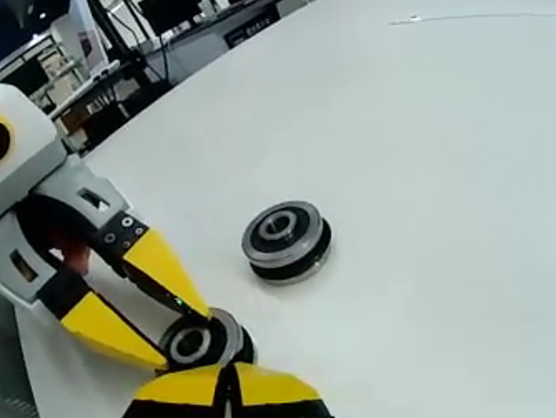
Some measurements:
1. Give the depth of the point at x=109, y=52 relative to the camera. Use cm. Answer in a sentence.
The z-distance from the camera to the point at x=109, y=52 is 69.6 centimetres.
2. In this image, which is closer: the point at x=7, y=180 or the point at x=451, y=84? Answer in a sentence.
Comparing how far the point at x=7, y=180 and the point at x=451, y=84 are from the camera, the nearer is the point at x=7, y=180.
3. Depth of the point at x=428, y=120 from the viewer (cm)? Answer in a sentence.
Seen from the camera, the point at x=428, y=120 lies at a depth of 22.3 centimetres.
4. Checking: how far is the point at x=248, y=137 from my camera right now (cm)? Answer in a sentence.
The point at x=248, y=137 lies at roughly 32.2 centimetres from the camera.
